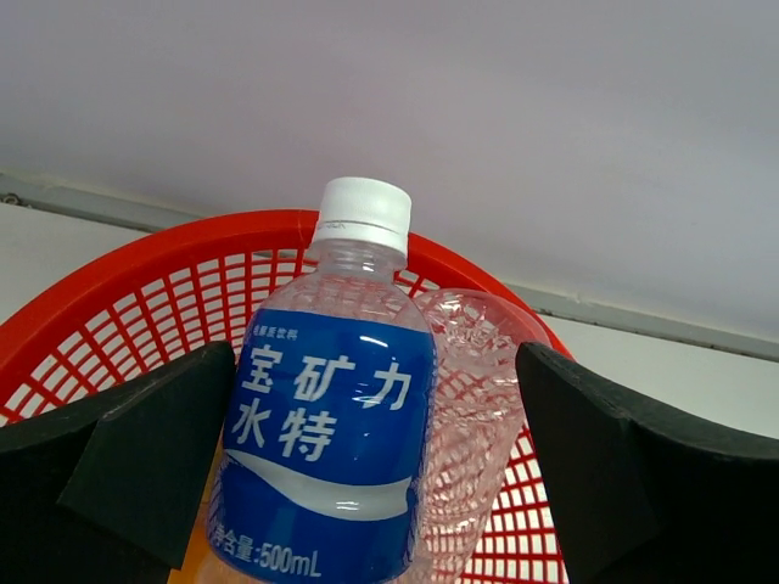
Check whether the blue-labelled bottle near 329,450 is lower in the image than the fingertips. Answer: Yes.
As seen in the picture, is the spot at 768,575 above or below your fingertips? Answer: Below.
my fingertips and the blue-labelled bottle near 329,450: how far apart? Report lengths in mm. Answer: 41 mm.
